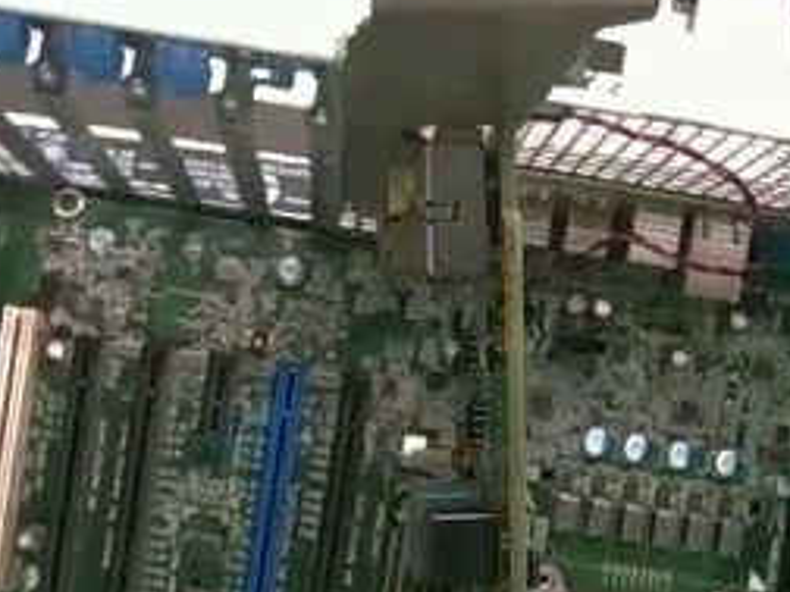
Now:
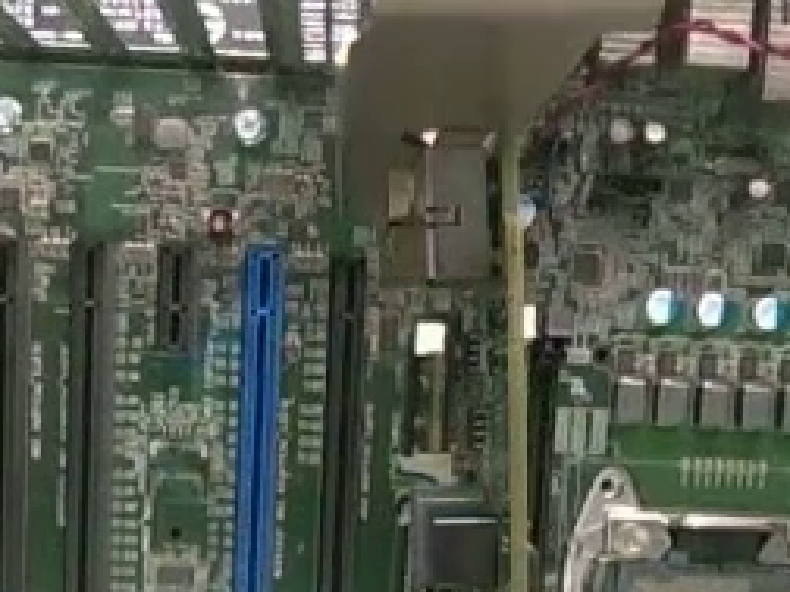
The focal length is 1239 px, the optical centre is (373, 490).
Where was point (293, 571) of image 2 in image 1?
out of view
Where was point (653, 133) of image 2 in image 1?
[602, 308]
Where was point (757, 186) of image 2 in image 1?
[678, 356]
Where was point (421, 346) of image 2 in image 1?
[406, 452]
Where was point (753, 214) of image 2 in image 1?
[676, 377]
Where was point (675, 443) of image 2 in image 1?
[600, 550]
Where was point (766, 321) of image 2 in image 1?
[678, 461]
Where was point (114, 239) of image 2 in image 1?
[175, 346]
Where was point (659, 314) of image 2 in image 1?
[595, 447]
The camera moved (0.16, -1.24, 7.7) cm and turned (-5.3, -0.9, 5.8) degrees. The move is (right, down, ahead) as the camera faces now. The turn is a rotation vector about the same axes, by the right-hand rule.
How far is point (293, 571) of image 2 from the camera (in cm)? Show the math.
Same point in image 1: out of view, so can't triangulate
Estimated depth ≈ 30.6 cm
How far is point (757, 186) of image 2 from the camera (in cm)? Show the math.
Same point in image 1: (678, 356)
Lens distortion: small
Corrected for the turn = (678, 356) rotated by (5.3, 0.9, -5.8) degrees = (682, 206)
Shift in x = 682 - 757 = -75 px
Pixels from centre = 682 - 373 = 309 px
Depth = (focal length * move right - pixels from centre * move ahead) / shift = (1239 * 0.16 - 309 * 7.7) / (-75) = (198.24 - 2379.3) / (-75) = -2181.06 / (-75) = 29.1 cm
